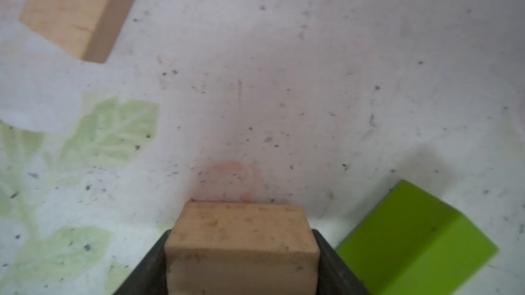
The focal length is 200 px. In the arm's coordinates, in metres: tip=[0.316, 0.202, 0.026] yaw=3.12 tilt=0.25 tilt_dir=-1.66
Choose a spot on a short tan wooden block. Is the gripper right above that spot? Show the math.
Short tan wooden block: at (238, 248)
Going straight down, the gripper lands at: (239, 241)
Error right in the picture ≈ 0.000 m
Error up in the picture ≈ 0.011 m (measured in the arm's xy plane; from this camera angle, the point appears below the landing spot)
Picture right, in the arm's axes = (cos(yaw), sin(yaw)) = (cos(3.12), sin(3.12)) = (-1.000, 0.022)
Picture up, in the arm's axes = (-sin(yaw), cos(yaw)) = (-0.022, -1.000)
Move = error right * picture right + error up * picture up = 0.000 * (-1.000, 0.022) + 0.011 * (-0.022, -1.000) = (0.000, -0.011) m
Goal = tip + move = (0.316, 0.202) + (0.000, -0.011) = (0.316, 0.191) m
Distance to move = sqrt(0.000^2 + (-0.011)^2) = 0.011 m
Lined up (within 0.02 m)? 0.011 < 0.02, so yes
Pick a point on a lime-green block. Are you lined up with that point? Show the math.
Lime-green block: at (416, 248)
Going straight down, the gripper lands at: (239, 241)
Error right in the picture ≈ 0.079 m
Error up in the picture ≈ 0.002 m
Picture right, in the arm's axes = (cos(yaw), sin(yaw)) = (cos(3.12), sin(3.12)) = (-1.000, 0.022)
Picture up, in the arm's axes = (-sin(yaw), cos(yaw)) = (-0.022, -1.000)
Move = error right * picture right + error up * picture up = 0.079 * (-1.000, 0.022) + 0.002 * (-0.022, -1.000) = (-0.079, 0.000) m
Goal = tip + move = (0.316, 0.202) + (-0.079, 0.000) = (0.237, 0.202) m
Distance to move = sqrt((-0.079)^2 + 0.000^2) = 0.079 m
Lined up (within 0.02 m)? 0.079 >= 0.02, so no
